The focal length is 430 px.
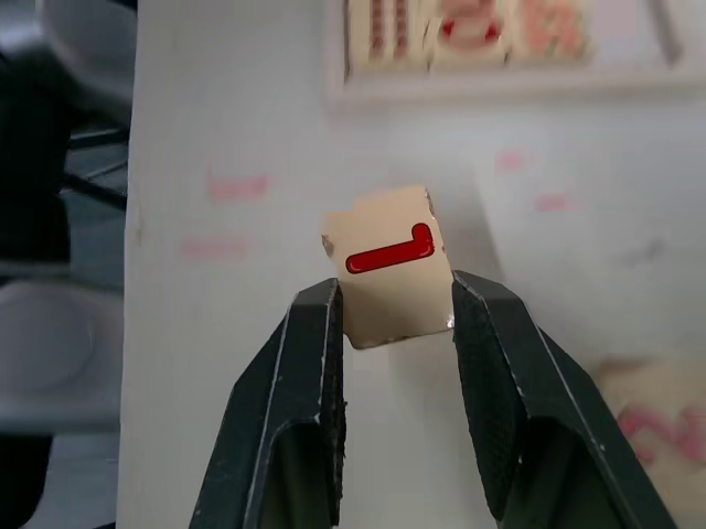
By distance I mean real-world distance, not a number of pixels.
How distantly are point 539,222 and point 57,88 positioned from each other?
33.2 centimetres

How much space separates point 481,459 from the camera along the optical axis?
76mm

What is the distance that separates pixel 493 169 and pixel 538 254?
0.030m

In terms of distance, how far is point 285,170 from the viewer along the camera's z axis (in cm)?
14.0

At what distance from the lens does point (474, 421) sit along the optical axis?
3.15 inches

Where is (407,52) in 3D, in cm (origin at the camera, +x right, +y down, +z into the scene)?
(1.9, -7.2, 14.6)

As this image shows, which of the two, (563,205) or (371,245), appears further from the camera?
(563,205)

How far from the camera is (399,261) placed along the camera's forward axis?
0.325 ft

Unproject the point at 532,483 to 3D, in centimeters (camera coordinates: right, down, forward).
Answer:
(2.6, 3.2, 6.2)

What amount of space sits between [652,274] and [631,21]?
0.298 feet

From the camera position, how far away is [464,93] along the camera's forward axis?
14.2 cm

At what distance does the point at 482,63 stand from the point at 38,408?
28.4 cm

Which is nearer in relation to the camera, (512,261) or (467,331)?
(467,331)

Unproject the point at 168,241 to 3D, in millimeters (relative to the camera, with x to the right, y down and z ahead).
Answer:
(-58, -7, 135)

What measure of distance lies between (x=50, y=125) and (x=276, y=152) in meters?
0.244

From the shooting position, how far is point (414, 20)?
0.149 meters

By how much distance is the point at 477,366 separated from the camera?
7.9cm

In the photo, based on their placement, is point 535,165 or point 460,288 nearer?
point 460,288

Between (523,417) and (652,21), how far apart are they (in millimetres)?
158

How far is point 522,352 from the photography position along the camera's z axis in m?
0.066

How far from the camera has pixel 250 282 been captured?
0.129 metres
